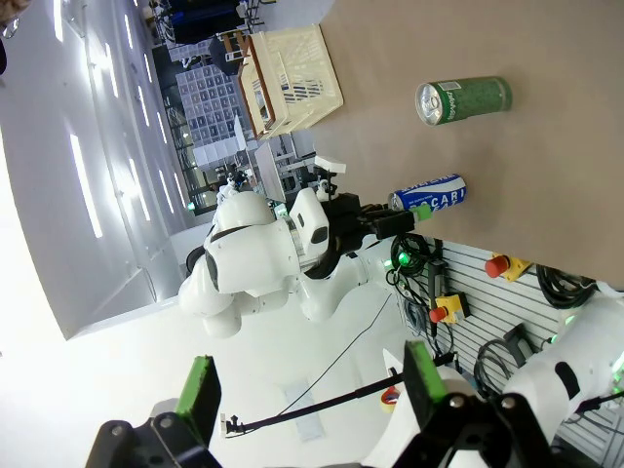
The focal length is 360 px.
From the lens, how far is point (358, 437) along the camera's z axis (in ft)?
5.219

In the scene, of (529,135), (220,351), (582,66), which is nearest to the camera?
(582,66)

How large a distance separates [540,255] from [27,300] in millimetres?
2271

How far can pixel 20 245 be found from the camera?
1.576 m

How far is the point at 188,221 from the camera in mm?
5500

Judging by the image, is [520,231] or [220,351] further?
[220,351]

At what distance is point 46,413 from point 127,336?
0.850 m

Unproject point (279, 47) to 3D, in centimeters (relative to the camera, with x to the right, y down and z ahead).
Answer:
(-7.1, -51.2, 82.3)

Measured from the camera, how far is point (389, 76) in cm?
67.8

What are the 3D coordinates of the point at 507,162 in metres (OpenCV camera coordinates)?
(0.304, -0.125, 0.470)

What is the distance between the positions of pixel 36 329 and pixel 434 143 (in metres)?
2.132

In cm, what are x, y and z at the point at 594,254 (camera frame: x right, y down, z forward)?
(38.2, 1.3, 36.2)

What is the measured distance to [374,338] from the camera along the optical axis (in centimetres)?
162.7

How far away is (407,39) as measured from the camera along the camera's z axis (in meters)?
0.570

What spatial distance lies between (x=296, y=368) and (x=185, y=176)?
181.50 inches

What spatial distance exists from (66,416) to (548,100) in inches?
91.48

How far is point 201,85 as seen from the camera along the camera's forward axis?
5.074 m

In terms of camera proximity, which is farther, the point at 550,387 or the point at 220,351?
the point at 220,351

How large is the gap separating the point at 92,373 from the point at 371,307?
1.463 metres

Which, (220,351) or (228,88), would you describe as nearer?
(220,351)

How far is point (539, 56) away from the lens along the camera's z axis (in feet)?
1.092

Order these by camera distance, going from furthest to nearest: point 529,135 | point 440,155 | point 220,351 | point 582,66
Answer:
point 220,351
point 440,155
point 529,135
point 582,66

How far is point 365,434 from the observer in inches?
62.76
